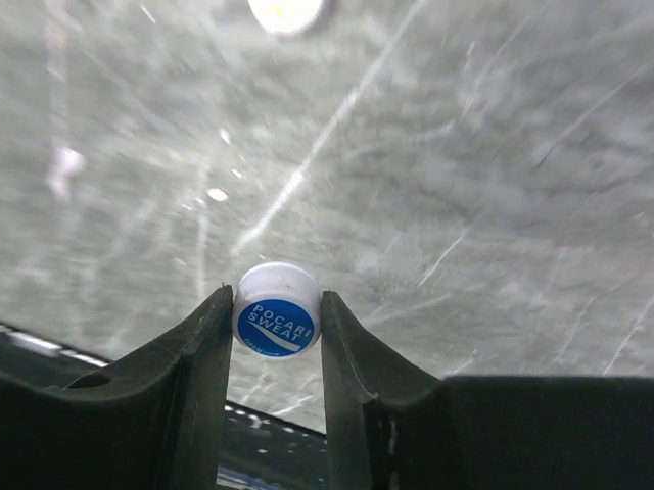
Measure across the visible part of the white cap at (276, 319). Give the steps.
True size ≈ 3.0 cm
Edge pixels: (275, 356), (278, 262)
Size in the image = √((278 - 275)² + (356 - 262)²) = 94 px
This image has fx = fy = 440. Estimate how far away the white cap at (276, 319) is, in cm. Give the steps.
Depth = focal length × true size / size in the image = 440 × 3.0 / 94 = 14.0 cm
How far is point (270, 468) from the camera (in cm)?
29.3
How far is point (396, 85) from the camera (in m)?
0.18
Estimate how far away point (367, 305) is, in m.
0.22
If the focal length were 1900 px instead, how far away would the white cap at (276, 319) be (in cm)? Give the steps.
Depth = focal length × true size / size in the image = 1900 × 3.0 / 94 = 60.6 cm
